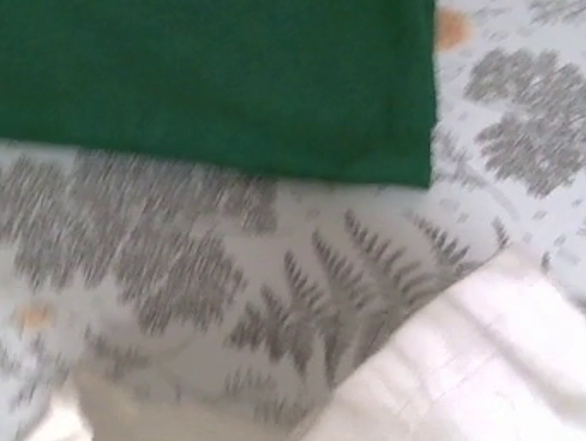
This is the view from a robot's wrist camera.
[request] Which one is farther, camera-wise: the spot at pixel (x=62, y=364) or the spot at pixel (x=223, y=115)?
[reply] The spot at pixel (x=223, y=115)
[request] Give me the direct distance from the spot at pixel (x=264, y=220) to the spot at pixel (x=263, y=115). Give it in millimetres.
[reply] 52 mm
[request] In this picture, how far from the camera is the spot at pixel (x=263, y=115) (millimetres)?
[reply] 337 mm
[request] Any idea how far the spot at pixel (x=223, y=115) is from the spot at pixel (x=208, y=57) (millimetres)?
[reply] 36 mm
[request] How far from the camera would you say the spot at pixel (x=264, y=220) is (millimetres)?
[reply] 332 mm
